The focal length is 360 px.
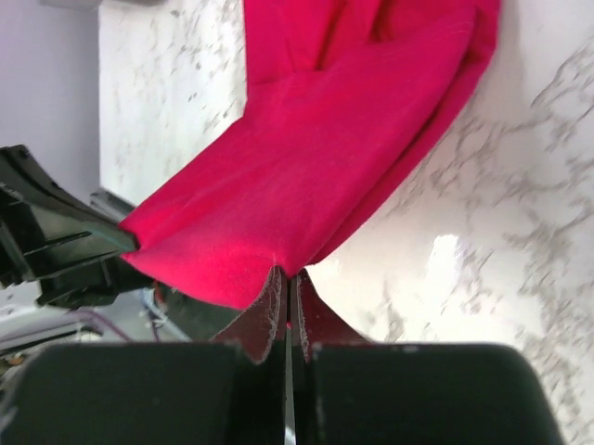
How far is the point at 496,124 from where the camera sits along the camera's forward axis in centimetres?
21.8

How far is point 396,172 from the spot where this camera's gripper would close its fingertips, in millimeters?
104

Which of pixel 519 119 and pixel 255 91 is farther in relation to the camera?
pixel 255 91

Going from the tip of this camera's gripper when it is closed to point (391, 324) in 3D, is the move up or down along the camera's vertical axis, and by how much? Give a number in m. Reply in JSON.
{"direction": "down", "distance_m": 0.059}

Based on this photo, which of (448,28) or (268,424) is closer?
(268,424)

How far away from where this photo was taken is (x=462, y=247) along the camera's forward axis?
0.787 feet

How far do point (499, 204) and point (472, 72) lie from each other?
0.267ft

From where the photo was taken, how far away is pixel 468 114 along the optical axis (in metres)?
0.229

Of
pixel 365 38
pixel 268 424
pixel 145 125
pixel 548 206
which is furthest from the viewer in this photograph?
pixel 145 125

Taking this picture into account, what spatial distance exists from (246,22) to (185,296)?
35.0cm

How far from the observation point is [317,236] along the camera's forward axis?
158 mm

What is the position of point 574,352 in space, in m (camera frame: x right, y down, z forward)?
(0.158, 0.073, 0.202)

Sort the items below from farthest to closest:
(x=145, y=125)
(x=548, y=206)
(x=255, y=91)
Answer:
(x=145, y=125)
(x=255, y=91)
(x=548, y=206)

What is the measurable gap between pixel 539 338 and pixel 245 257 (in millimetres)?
183

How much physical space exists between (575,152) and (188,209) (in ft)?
0.803

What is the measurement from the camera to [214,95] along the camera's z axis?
417 mm

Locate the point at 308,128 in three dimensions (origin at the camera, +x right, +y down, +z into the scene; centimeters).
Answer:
(1.1, -7.6, 29.0)

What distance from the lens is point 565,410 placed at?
0.208 m

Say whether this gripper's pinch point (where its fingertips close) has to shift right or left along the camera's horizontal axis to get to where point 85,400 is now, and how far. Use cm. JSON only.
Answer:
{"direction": "left", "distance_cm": 1.6}

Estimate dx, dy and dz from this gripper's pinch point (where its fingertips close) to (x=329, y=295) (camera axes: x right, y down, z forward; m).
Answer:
(0.032, 0.044, 0.178)

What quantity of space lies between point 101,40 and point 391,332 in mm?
688

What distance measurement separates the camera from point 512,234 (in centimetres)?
21.8

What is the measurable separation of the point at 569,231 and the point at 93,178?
2.642ft

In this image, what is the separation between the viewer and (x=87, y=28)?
0.666 m

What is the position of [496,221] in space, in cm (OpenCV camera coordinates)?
(12.5, -0.1, 22.4)

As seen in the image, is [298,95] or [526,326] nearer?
[526,326]

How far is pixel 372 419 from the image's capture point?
29mm
